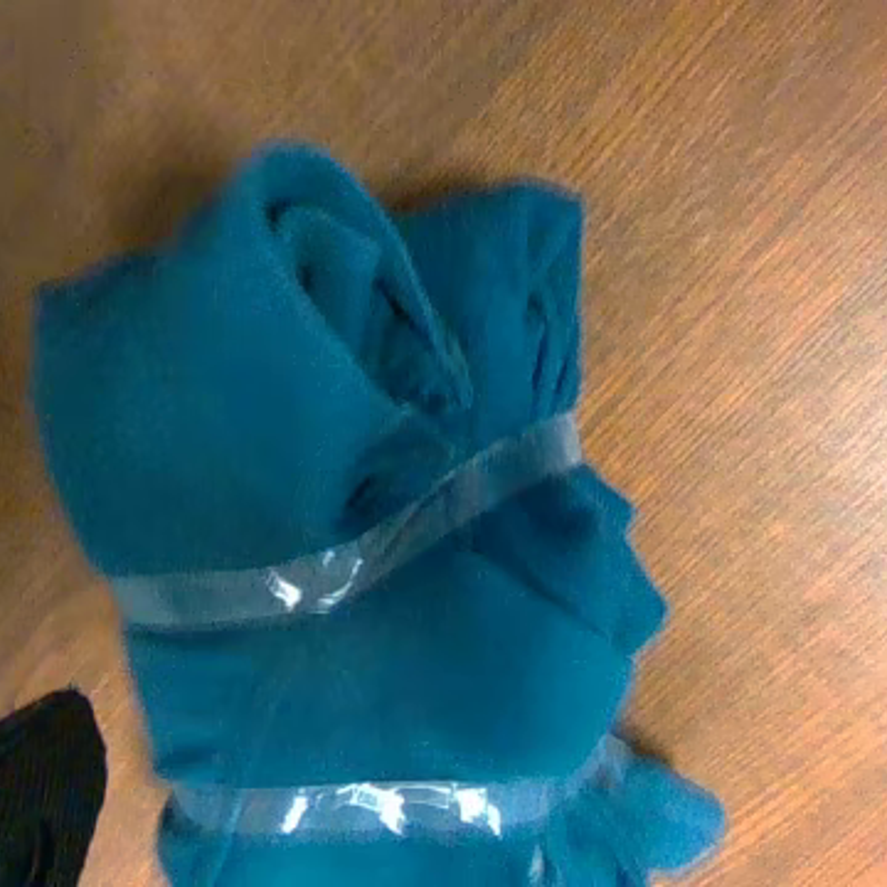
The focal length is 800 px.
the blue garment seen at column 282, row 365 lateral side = Left
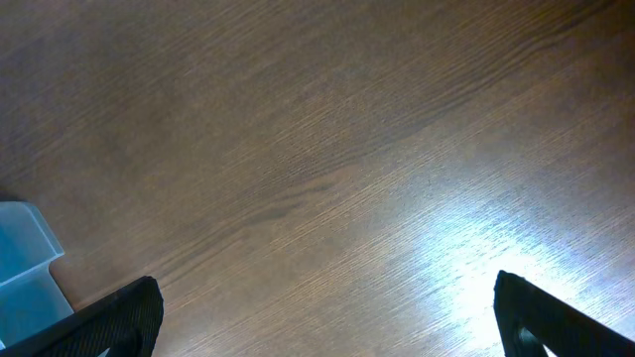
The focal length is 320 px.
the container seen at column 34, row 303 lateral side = Left
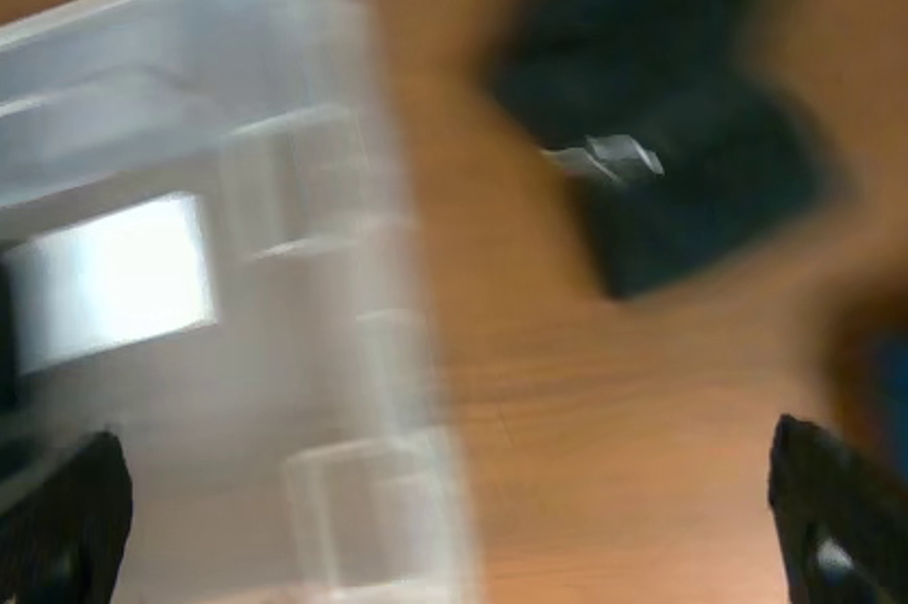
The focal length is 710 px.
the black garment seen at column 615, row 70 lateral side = Right
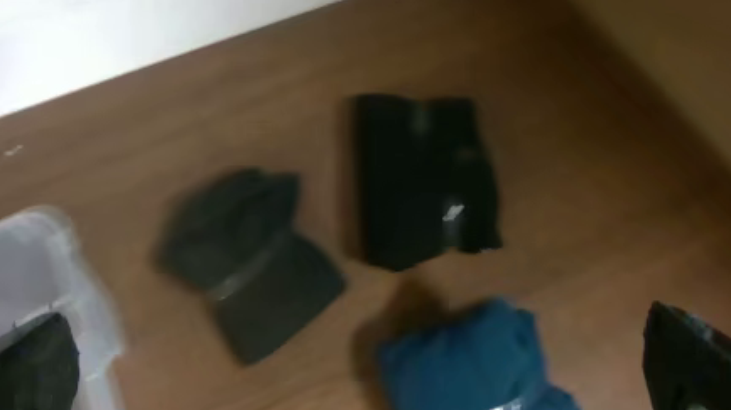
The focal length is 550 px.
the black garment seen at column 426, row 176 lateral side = Right
